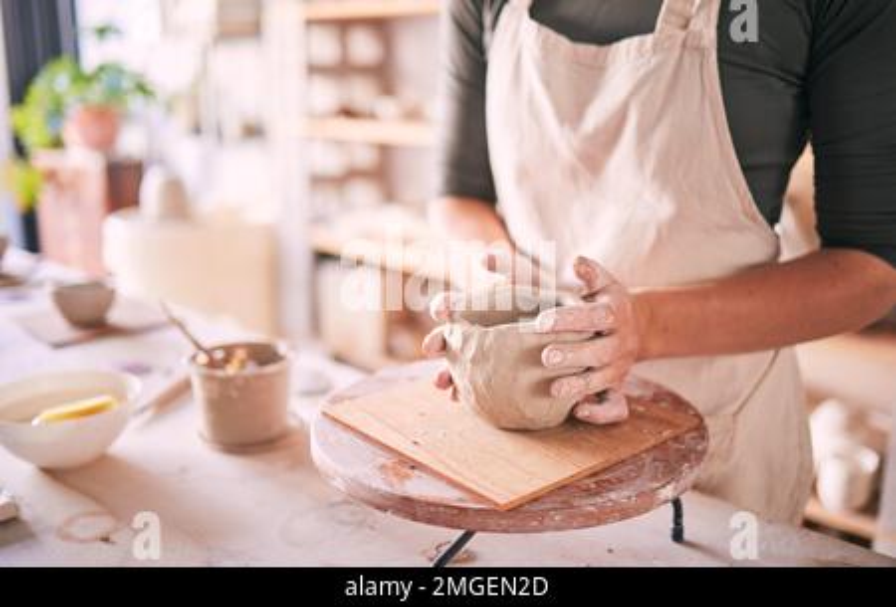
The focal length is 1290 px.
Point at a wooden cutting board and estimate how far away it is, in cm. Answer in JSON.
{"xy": [498, 448], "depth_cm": 85.3}
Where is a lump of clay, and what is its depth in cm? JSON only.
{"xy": [506, 359], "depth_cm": 85.5}
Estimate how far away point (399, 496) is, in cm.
79.9
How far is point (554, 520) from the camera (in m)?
0.784
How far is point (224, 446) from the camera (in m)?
1.040
